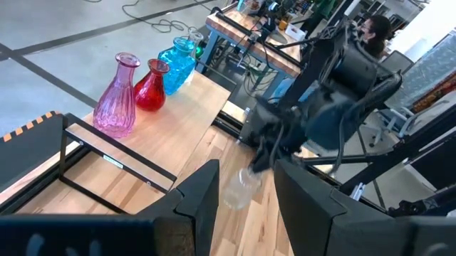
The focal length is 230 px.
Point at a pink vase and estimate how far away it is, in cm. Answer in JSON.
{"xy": [115, 116], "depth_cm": 38.9}
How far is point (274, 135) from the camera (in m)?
0.392
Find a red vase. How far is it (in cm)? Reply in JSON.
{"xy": [149, 89], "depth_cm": 46.7}
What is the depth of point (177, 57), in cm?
50.4
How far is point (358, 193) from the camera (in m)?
0.767
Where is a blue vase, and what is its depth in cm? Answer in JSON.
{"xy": [176, 56], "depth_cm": 50.3}
